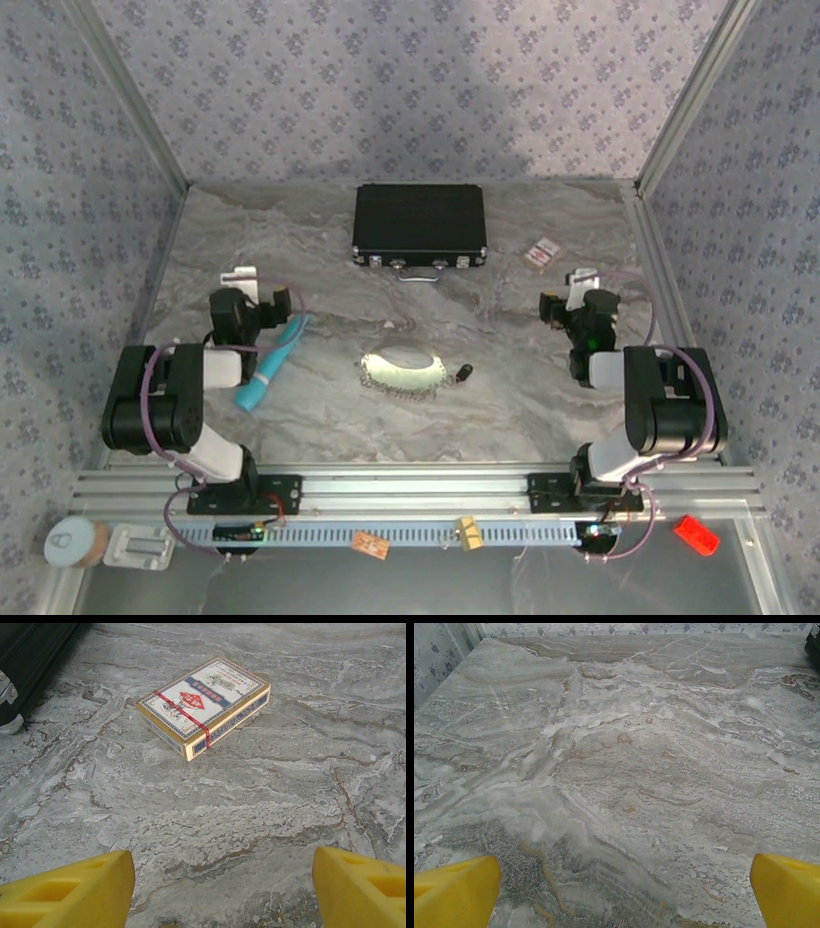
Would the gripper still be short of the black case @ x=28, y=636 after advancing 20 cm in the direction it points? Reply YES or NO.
NO.
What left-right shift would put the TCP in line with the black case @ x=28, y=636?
Left: 14.4 cm.
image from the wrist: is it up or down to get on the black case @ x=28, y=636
Up.
